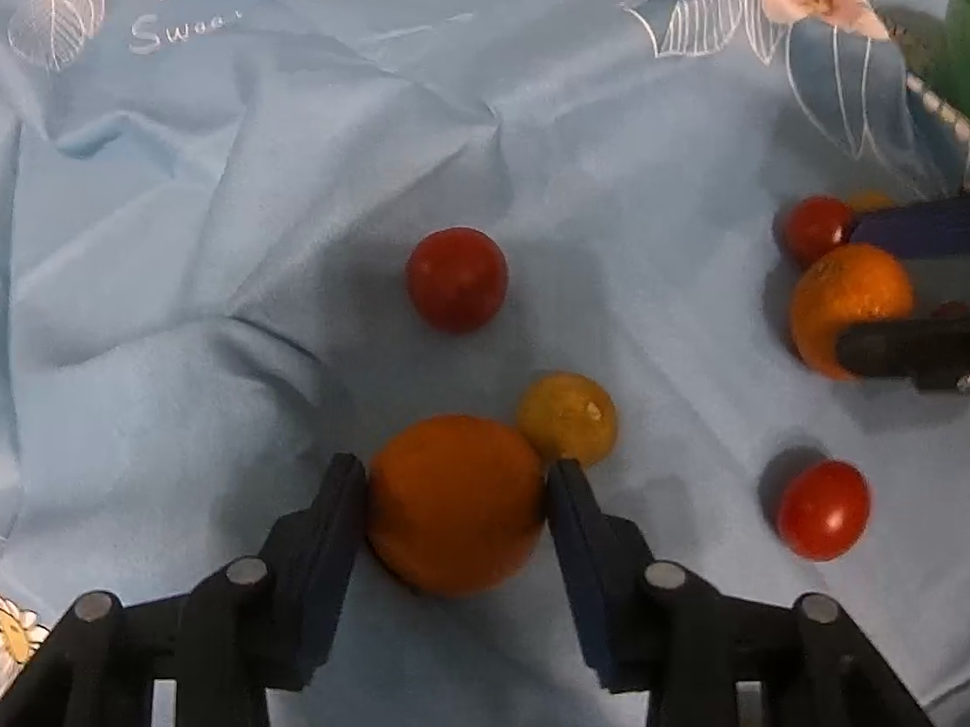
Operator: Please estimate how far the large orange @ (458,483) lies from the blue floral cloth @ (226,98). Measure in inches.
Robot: 8.7
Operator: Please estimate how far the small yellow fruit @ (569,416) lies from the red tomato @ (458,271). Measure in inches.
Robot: 2.1
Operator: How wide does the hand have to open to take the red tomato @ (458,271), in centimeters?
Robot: 3.0
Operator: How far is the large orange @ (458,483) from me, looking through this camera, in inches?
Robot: 4.3
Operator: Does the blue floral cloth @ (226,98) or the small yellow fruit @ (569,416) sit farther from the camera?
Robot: blue floral cloth
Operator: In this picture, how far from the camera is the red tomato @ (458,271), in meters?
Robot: 0.152
